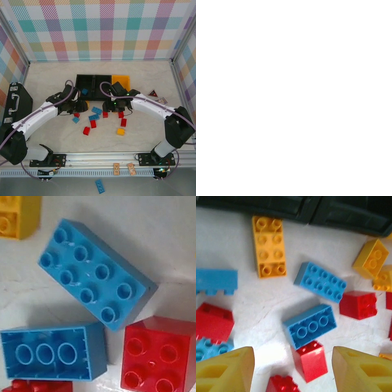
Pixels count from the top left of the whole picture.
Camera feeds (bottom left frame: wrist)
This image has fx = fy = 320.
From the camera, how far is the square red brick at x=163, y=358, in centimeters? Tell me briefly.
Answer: Along the camera's viewing axis, the square red brick at x=163, y=358 is 14.0 centimeters out.
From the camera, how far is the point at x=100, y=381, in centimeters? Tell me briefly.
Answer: Along the camera's viewing axis, the point at x=100, y=381 is 20.4 centimeters out.
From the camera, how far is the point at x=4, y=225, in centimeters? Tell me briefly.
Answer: Along the camera's viewing axis, the point at x=4, y=225 is 20.7 centimeters out.
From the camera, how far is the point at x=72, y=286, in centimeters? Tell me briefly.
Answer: Along the camera's viewing axis, the point at x=72, y=286 is 18.6 centimeters out.
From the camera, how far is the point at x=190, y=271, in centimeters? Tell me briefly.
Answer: Along the camera's viewing axis, the point at x=190, y=271 is 17.1 centimeters out.
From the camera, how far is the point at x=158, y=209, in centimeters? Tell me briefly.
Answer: Along the camera's viewing axis, the point at x=158, y=209 is 17.8 centimeters out.
